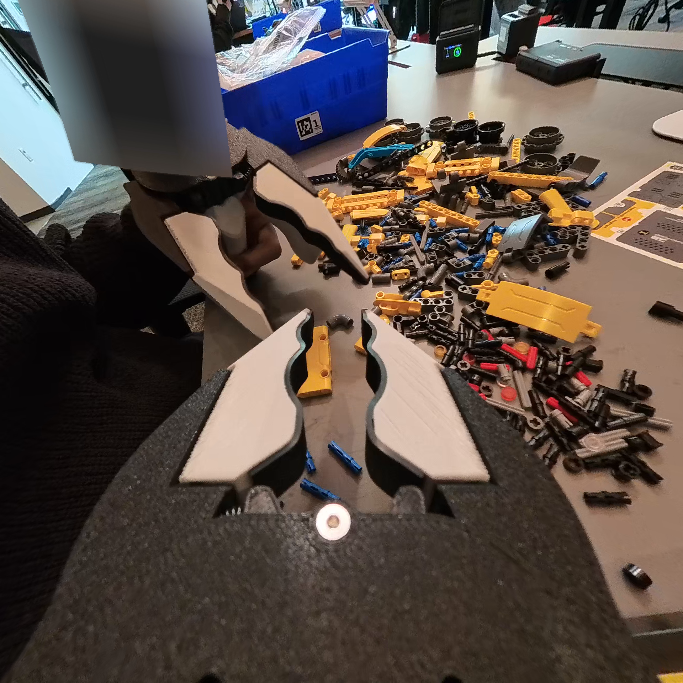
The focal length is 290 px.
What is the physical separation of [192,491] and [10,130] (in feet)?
16.146

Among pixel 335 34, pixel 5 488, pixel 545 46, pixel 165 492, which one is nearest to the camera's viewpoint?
pixel 165 492

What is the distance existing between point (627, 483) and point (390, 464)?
13.9 centimetres

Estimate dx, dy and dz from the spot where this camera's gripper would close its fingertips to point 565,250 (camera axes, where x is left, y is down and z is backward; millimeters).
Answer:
(-168, -54, -62)

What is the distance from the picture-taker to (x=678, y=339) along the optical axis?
6.50 inches

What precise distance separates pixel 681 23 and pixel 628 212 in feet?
12.975

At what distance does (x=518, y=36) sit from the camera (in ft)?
1.688

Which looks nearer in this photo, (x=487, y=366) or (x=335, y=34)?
(x=487, y=366)

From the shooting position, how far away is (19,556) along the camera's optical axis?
13.9 cm

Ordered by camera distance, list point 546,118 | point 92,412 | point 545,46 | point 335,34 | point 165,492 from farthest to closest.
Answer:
1. point 335,34
2. point 545,46
3. point 546,118
4. point 92,412
5. point 165,492

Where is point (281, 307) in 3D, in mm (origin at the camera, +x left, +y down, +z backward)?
(55, -31, -259)

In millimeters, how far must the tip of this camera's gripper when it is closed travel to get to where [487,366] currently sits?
98

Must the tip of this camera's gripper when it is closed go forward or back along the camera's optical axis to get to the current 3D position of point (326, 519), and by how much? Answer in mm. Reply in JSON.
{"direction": "back", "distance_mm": 98}

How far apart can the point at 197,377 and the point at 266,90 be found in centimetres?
41.3

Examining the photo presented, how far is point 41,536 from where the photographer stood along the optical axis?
14.7cm

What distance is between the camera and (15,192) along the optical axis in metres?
2.944

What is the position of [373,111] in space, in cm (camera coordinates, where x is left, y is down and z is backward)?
(-5.3, -38.1, -47.5)

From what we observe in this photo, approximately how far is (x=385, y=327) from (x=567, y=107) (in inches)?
18.57

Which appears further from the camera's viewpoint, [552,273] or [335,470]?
[552,273]

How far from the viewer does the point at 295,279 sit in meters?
0.280

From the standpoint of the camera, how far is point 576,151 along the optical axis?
0.998 ft

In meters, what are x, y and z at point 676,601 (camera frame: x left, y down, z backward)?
(-0.126, 0.098, -0.108)

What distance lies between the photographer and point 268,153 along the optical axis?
0.194 m

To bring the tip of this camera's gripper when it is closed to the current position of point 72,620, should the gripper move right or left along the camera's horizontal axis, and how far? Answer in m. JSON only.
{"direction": "left", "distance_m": 0.041}

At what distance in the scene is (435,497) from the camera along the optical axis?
0.064m

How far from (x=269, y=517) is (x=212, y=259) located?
15.2cm

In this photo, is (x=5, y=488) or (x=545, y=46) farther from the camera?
(x=545, y=46)
